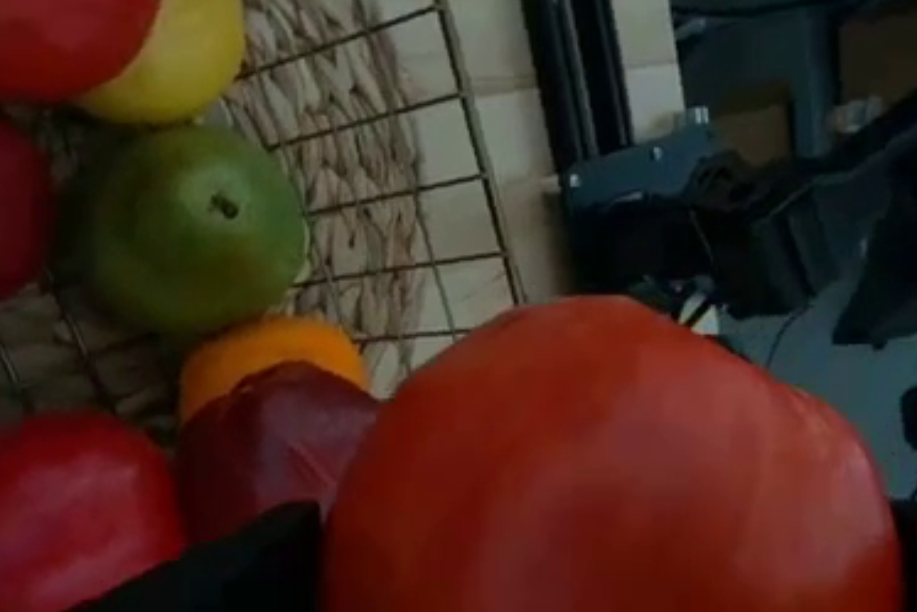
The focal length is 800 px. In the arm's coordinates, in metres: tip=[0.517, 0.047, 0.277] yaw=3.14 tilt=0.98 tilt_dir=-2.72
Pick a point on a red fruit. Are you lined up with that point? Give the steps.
Red fruit: pixel (613, 554)
Going straight down, the gripper lands at: (12, 468)
Offset right in the image ~ -0.026 m, after correcting for the viewing angle (in raw pixels, the point is right of the landing spot)
Offset up in the image ~ 0.004 m
Image right, in the arm's axes = (cos(yaw), sin(yaw)) = (cos(3.14), sin(3.14)) = (-1.000, 0.002)
Image up, in the arm's axes = (-sin(yaw), cos(yaw)) = (-0.002, -1.000)
Move = offset right * image right + offset up * image up = -0.026 * (-1.000, 0.002) + 0.004 * (-0.002, -1.000) = (0.026, -0.004) m
Goal = tip + move = (0.517, 0.047) + (0.026, -0.004) = (0.543, 0.043) m
Length of the move = sqrt(0.026**2 + (-0.004)**2) = 0.026 m
Lined up (within 0.02 m)? 0.026 >= 0.02, so no
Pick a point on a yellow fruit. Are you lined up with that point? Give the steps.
Yellow fruit: pixel (175, 77)
Going straight down, the gripper lands at: (12, 468)
Offset right in the image ~ 0.046 m
Offset up in the image ~ 0.128 m
Image right, in the arm's axes = (cos(yaw), sin(yaw)) = (cos(3.14), sin(3.14)) = (-1.000, 0.002)
Image up, in the arm's axes = (-sin(yaw), cos(yaw)) = (-0.002, -1.000)
Move = offset right * image right + offset up * image up = 0.046 * (-1.000, 0.002) + 0.128 * (-0.002, -1.000) = (-0.046, -0.128) m
Goal = tip + move = (0.517, 0.047) + (-0.046, -0.128) = (0.471, -0.081) m
Length of the move = sqrt((-0.046)**2 + (-0.128)**2) = 0.136 m
Lined up (within 0.02 m)? 0.136 >= 0.02, so no
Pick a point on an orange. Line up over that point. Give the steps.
Orange: pixel (279, 340)
Going straight down, the gripper lands at: (12, 468)
Offset right in the image ~ 0.090 m
Offset up in the image ~ 0.043 m
Image right, in the arm's axes = (cos(yaw), sin(yaw)) = (cos(3.14), sin(3.14)) = (-1.000, 0.002)
Image up, in the arm's axes = (-sin(yaw), cos(yaw)) = (-0.002, -1.000)
Move = offset right * image right + offset up * image up = 0.090 * (-1.000, 0.002) + 0.043 * (-0.002, -1.000) = (-0.090, -0.043) m
Goal = tip + move = (0.517, 0.047) + (-0.090, -0.043) = (0.427, 0.004) m
Length of the move = sqrt((-0.090)**2 + (-0.043)**2) = 0.100 m
Lined up before moving (within 0.02 m)? 0.100 >= 0.02, so no
